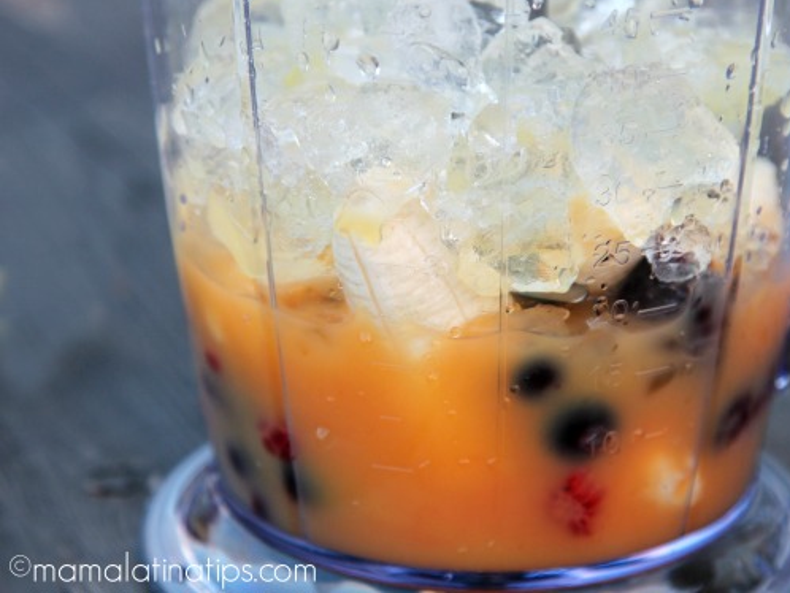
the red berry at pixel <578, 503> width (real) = 0.012 m
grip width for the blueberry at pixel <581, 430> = 0.013 m
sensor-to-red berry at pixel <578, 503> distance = 0.400 m
